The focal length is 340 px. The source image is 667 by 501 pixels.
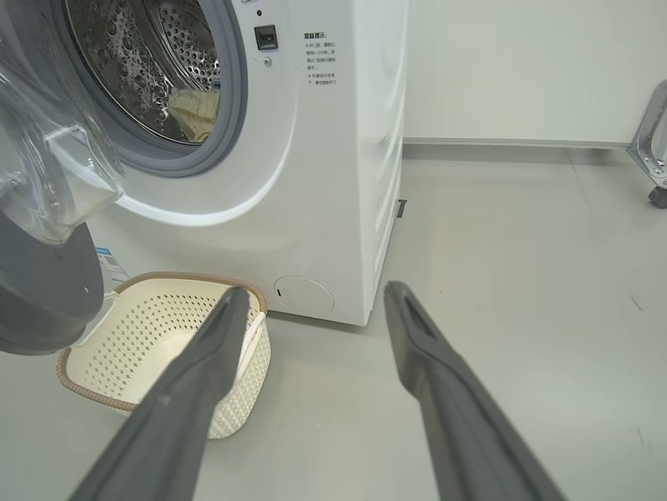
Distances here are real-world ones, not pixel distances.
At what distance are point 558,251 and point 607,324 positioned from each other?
0.19 metres

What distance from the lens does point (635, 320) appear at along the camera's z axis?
23.73 inches

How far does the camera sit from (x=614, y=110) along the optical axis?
2.852ft

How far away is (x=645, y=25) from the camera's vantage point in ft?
2.44

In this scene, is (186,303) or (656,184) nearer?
(186,303)

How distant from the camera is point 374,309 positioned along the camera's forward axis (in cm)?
65.9

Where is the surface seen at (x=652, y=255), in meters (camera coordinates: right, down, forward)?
(0.642, 0.009, 0.712)

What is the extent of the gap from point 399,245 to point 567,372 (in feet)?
1.25

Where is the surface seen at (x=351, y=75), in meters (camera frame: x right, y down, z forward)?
(0.016, -0.165, 0.327)

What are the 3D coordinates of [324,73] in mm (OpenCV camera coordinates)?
(-9, -170, 331)

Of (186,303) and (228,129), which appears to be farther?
(186,303)

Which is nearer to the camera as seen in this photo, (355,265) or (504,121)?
(355,265)

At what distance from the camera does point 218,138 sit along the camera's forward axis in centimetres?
43.2

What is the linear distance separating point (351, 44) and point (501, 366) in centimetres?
51.1

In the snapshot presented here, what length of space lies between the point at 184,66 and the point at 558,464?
0.88 meters

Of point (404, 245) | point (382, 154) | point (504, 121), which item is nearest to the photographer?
point (382, 154)

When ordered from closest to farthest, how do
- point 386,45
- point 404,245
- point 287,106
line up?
point 287,106 < point 386,45 < point 404,245

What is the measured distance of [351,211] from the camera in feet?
1.43

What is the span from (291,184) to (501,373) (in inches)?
17.07

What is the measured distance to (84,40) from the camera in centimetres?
48.5

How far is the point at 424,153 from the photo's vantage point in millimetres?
1108

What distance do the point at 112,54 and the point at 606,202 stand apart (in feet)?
3.59

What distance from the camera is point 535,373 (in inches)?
21.58
